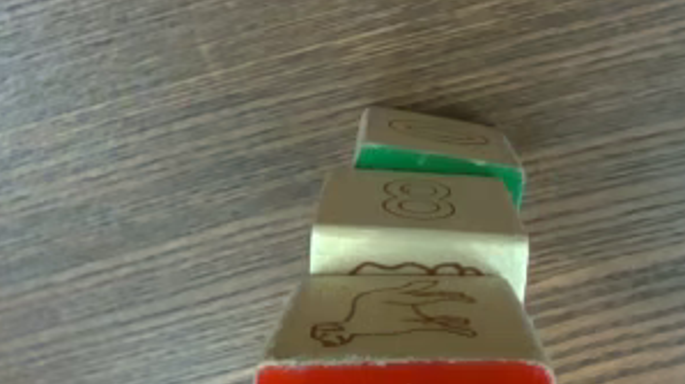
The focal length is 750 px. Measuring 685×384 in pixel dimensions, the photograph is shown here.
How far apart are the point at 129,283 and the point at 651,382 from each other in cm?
12.4

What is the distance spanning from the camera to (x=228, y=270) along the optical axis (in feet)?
0.563

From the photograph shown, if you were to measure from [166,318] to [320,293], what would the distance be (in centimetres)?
8.7

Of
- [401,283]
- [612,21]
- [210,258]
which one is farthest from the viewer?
[210,258]

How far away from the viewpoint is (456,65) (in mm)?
153

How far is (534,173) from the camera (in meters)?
0.159

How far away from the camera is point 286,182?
164mm

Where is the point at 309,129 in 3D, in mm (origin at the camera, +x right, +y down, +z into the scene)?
(-7, -13, 160)

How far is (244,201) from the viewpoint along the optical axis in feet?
0.544

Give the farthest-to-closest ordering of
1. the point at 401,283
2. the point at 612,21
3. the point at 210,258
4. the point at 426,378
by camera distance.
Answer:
the point at 210,258
the point at 612,21
the point at 401,283
the point at 426,378

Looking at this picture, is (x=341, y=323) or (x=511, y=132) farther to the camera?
(x=511, y=132)

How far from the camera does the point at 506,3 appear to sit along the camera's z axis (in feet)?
0.486

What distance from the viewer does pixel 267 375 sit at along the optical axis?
0.081 meters

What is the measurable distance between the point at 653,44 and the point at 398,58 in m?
0.053

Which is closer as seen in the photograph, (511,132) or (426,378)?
(426,378)

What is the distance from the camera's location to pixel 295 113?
15.9cm

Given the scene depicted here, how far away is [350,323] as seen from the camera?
0.292ft

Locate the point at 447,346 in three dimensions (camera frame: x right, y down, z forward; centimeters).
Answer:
(1.2, 1.7, 8.2)

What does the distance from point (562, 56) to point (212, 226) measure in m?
0.084

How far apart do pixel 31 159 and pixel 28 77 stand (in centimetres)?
1.8

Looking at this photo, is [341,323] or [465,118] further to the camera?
[465,118]

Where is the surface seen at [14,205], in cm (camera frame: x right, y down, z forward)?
(-7.1, 0.3, 17.0)

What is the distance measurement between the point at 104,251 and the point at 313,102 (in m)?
0.059
